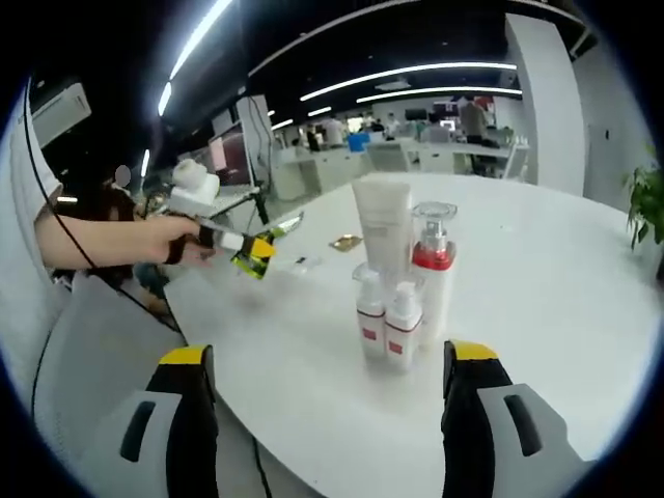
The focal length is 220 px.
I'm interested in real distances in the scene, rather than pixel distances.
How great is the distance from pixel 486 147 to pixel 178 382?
3.245m

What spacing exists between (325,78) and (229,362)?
5.122 m

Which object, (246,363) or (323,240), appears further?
(323,240)

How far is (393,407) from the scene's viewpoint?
17.6 centimetres

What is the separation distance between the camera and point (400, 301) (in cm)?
16.5

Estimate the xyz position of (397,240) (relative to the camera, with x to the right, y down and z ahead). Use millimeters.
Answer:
(65, -9, 201)

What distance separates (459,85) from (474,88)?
0.367m

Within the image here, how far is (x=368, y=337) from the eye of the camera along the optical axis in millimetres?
215

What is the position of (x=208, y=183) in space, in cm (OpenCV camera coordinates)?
(-16.8, -9.3, 26.4)

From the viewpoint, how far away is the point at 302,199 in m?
3.562

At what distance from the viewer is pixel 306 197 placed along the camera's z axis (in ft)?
11.887

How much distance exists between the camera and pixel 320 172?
309.3cm

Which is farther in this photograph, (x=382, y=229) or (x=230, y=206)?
(x=230, y=206)

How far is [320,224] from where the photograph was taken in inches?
25.85

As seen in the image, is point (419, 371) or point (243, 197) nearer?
point (419, 371)

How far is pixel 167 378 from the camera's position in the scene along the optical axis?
0.206 ft

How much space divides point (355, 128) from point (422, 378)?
17.517 feet
